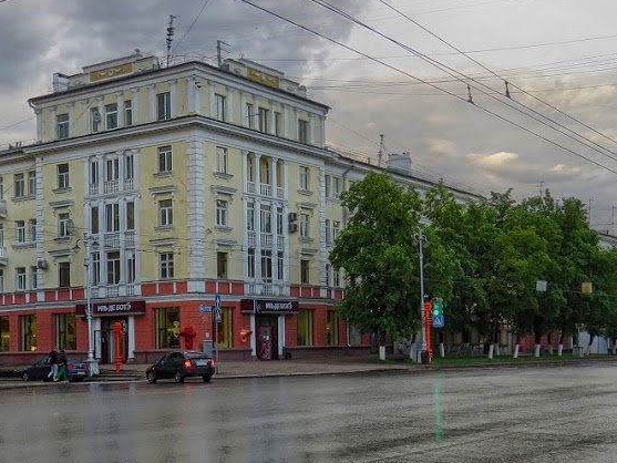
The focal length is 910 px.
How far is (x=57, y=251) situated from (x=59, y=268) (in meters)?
1.12

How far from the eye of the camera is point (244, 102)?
58287mm

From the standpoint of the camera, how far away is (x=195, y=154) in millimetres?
54153

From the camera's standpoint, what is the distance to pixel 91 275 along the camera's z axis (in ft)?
190

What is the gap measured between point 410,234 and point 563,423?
39.1m

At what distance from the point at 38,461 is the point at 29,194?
53546 millimetres

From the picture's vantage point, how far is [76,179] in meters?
59.9

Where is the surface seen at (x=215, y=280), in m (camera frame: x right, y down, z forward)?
(-5.53, 2.97, 53.93)

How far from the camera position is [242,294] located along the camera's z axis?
2200 inches

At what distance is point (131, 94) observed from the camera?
190ft

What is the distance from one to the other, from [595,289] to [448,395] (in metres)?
57.6

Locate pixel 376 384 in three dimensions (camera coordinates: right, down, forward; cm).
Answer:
(243, 553, 3243)

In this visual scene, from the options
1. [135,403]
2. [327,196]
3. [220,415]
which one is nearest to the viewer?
[220,415]

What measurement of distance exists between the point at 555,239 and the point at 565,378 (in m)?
41.5

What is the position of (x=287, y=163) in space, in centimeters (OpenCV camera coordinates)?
(-141, -443, 6118)

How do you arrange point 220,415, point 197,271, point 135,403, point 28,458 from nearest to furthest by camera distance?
point 28,458 → point 220,415 → point 135,403 → point 197,271

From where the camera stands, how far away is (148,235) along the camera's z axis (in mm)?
55772

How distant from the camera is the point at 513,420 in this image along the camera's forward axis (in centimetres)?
1743

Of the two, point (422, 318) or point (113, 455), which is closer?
point (113, 455)

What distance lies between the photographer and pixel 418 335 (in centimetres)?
5967

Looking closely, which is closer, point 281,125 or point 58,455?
point 58,455

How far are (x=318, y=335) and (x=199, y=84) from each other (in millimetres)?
18447

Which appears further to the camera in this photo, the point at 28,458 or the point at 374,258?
the point at 374,258
